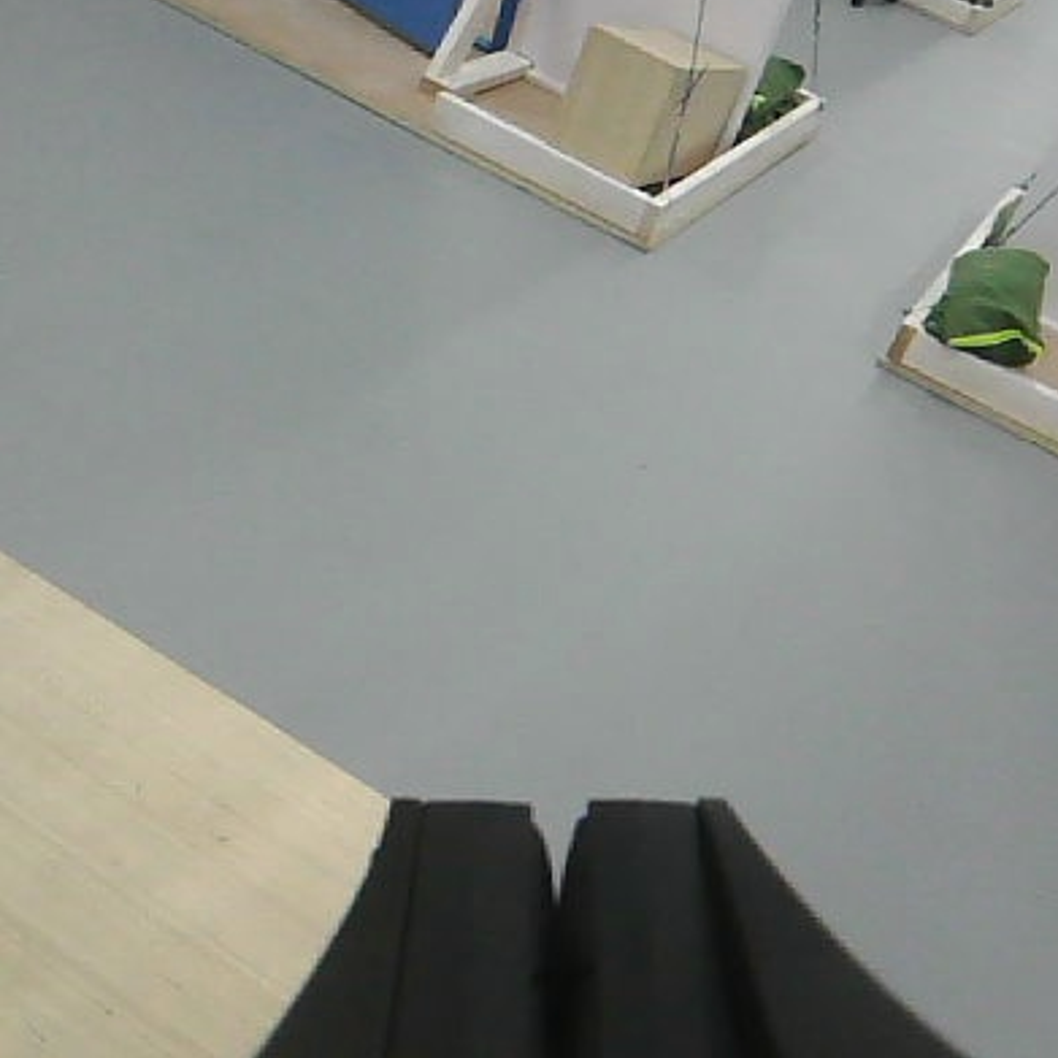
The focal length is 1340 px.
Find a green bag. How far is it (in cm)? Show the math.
Pixel: (989, 301)
Opposite edges: (936, 302), (1041, 309)
Span in the image = √((1041 - 936)² + (309 - 302)²) = 105 px
Actual span ≈ 20.2 cm
Distance from the camera = focal length · actual span / span in the image = 1340 · 20.2 / 105 = 257.8 cm
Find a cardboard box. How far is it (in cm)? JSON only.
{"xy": [648, 98], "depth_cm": 255.6}
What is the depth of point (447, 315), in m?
2.170
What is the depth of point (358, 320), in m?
2.070
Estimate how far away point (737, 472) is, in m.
2.063
